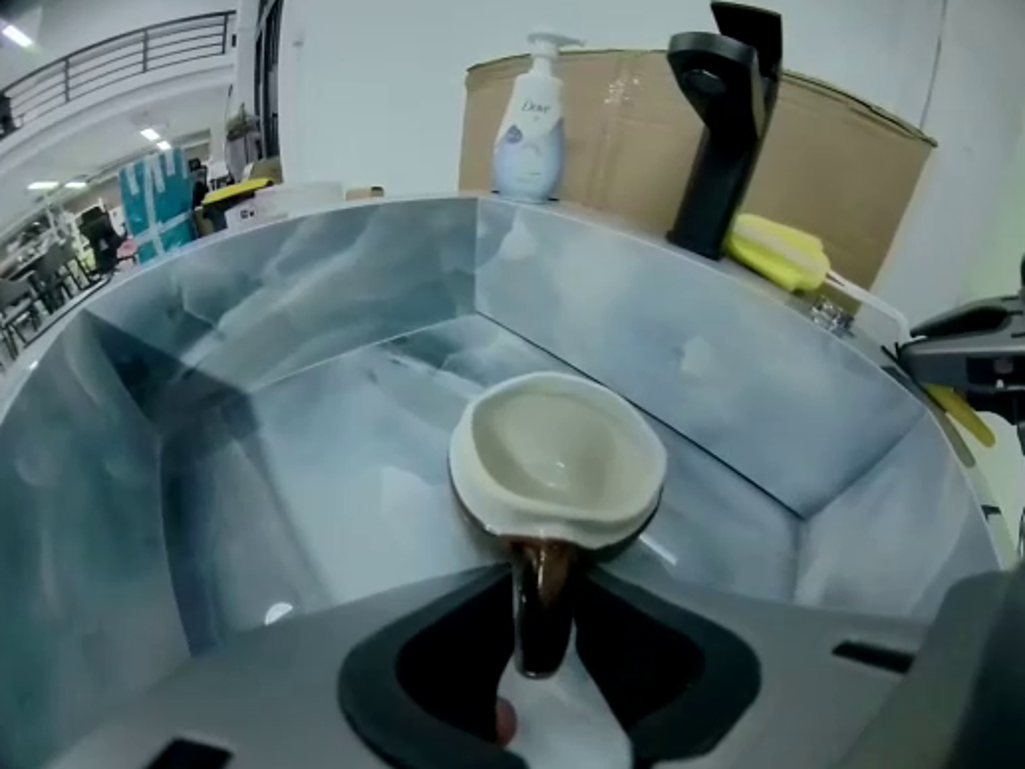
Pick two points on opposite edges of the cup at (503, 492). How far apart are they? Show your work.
Actual size ≈ 6.8 cm
Opposite edges: (450, 460), (595, 549)
Size in pixels = √((595 - 450)² + (549 - 460)²) = 170 px
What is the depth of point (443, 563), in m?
0.14
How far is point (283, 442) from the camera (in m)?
0.17
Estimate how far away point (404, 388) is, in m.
0.23
